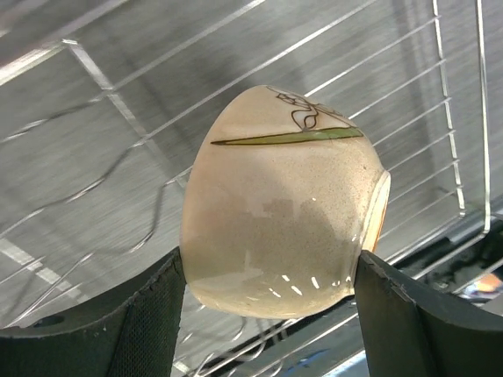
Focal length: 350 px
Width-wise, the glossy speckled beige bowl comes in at 3.1 inches.
